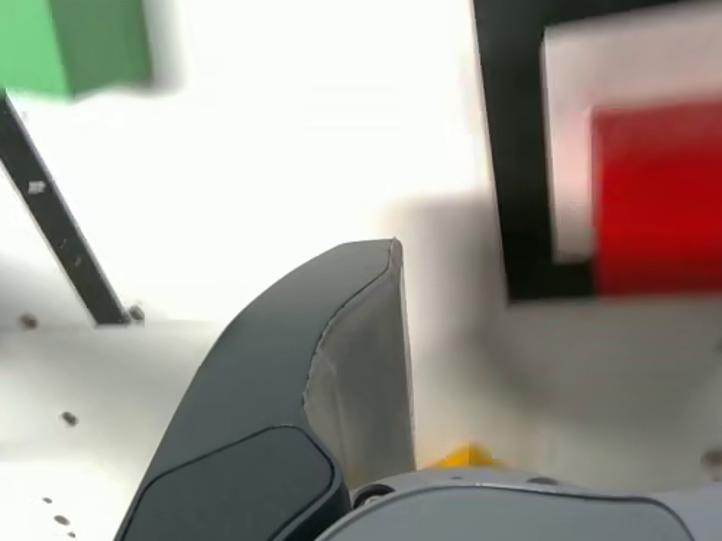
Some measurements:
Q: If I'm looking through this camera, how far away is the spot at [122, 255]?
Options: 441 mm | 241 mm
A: 241 mm
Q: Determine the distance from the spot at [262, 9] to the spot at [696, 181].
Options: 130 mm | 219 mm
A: 130 mm
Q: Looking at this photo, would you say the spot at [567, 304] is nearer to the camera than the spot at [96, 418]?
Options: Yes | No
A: Yes
